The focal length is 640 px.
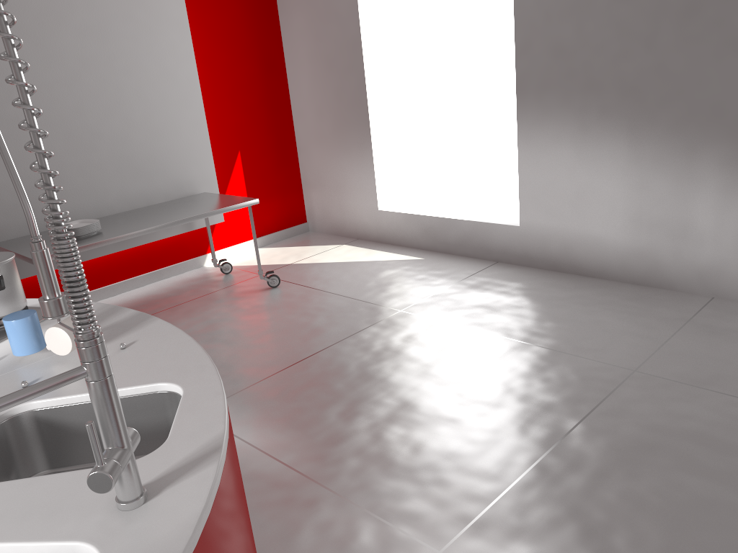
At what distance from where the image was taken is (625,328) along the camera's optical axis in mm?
3501

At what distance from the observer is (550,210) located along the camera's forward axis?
4.37 metres

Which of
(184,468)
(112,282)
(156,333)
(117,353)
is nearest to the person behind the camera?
(184,468)

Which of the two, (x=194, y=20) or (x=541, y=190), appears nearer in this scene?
(x=541, y=190)

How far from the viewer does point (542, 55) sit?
408 centimetres

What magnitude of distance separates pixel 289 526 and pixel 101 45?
141 inches

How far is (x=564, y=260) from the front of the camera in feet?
14.5

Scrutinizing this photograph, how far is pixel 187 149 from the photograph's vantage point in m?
4.92

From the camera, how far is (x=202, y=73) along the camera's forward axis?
5248 millimetres

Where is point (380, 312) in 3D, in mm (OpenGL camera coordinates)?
(71, -233, -4087)

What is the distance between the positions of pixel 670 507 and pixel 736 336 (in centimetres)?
150

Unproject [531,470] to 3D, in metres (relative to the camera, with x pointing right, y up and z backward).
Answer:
(0.62, -0.74, -2.42)

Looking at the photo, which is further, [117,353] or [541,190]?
[541,190]

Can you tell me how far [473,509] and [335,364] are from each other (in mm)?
1358

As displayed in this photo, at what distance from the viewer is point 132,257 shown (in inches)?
199

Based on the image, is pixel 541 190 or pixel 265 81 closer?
pixel 541 190

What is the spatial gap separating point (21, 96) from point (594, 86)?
12.1 ft

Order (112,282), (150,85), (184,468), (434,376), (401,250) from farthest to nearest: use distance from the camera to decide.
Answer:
(401,250)
(112,282)
(150,85)
(434,376)
(184,468)

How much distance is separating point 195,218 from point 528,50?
2.43 metres

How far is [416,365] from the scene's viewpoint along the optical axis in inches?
132

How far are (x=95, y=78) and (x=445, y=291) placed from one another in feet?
9.15

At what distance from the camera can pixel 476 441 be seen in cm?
264

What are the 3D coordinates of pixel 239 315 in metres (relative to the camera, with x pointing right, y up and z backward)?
(-0.87, -0.26, -4.30)
